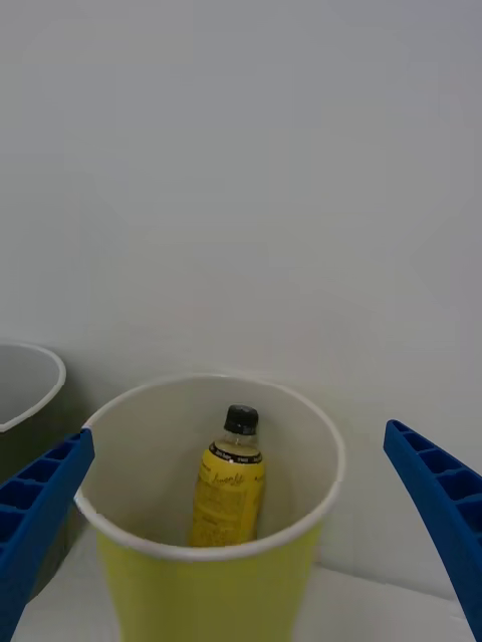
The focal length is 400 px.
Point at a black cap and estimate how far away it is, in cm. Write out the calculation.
Pixel: (238, 419)
Endpoints: (227, 416), (257, 423)
Size in pixels = sqrt((257 - 227)**2 + (423 - 416)**2) = 31 px
Real size ~ 2.7 cm
Distance from the camera = focal length * real size / size in pixels = 400 * 2.7 / 31 = 34.8 cm
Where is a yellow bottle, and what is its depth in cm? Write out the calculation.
Pixel: (230, 485)
Endpoints: (199, 473), (263, 481)
Size in pixels = sqrt((263 - 199)**2 + (481 - 473)**2) = 64 px
Real size ~ 5.6 cm
Distance from the camera = focal length * real size / size in pixels = 400 * 5.6 / 64 = 35.0 cm
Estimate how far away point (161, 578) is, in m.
0.23
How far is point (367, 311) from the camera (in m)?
0.34
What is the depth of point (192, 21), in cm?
30.1
